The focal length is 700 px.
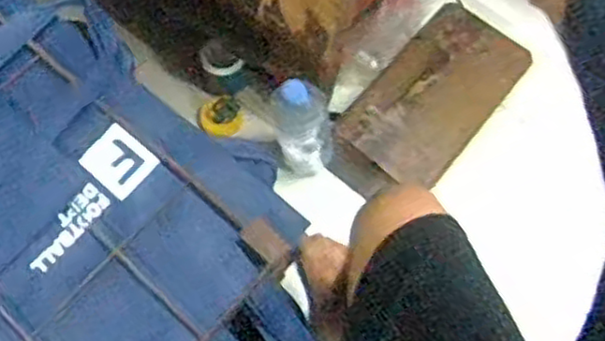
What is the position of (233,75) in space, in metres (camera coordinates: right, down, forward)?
(-0.121, -0.167, 1.215)

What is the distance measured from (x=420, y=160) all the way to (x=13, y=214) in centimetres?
72.2

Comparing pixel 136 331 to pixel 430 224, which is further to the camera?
pixel 430 224

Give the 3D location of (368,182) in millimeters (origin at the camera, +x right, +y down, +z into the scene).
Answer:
(107, 17, 1197)

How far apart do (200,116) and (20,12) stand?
0.579 m

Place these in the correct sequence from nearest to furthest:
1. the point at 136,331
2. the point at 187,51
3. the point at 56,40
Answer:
the point at 136,331 < the point at 56,40 < the point at 187,51

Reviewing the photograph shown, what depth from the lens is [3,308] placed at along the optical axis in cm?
60.4

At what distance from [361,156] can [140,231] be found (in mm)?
599

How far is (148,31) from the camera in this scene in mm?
1225

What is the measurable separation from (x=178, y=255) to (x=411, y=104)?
664 mm

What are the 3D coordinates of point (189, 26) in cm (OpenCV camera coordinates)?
(-19.4, -24.7, 118.1)

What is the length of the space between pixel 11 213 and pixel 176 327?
18.7cm

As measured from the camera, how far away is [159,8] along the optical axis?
1183 mm

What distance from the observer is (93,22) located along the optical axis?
70.3cm

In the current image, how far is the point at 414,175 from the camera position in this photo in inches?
46.54

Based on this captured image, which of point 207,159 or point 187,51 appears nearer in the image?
point 207,159

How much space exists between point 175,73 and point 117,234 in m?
0.668

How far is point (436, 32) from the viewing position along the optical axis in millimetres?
1258

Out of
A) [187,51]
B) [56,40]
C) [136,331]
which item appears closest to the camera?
[136,331]

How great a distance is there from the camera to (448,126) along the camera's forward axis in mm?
1234

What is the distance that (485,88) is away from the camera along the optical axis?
128.7cm

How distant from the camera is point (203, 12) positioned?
45.50 inches
